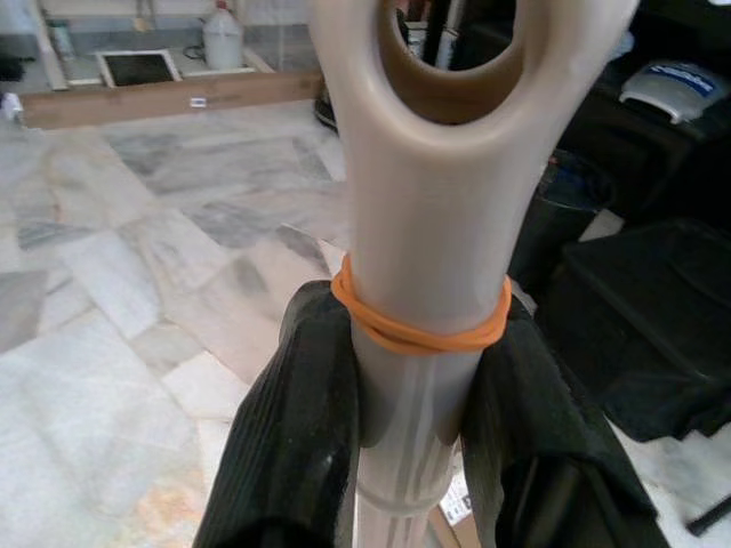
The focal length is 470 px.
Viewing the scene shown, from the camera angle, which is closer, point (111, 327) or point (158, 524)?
point (158, 524)

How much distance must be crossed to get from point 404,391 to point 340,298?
1.7 centimetres

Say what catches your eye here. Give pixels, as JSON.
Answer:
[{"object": "orange rubber band", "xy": [420, 329]}]

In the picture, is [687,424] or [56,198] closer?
[687,424]

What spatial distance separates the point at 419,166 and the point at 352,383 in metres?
0.031

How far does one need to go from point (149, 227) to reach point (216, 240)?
0.579ft

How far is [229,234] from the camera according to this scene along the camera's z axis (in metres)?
1.213

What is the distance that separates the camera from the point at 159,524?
2.374 feet

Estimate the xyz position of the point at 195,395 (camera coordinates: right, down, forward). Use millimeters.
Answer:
(-330, 232, 879)

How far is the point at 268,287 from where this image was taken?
3.605 ft

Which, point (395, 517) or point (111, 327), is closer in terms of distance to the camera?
point (395, 517)

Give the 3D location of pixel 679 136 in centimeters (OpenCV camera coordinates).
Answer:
(66.8, -29.7, 99.9)

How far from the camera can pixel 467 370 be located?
0.070 metres

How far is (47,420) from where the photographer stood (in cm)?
81.4

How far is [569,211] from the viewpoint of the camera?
1.035 meters

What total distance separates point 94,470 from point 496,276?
2.986 feet

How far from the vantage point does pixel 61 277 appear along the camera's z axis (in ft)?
3.390

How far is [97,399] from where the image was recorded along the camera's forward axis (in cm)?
85.0
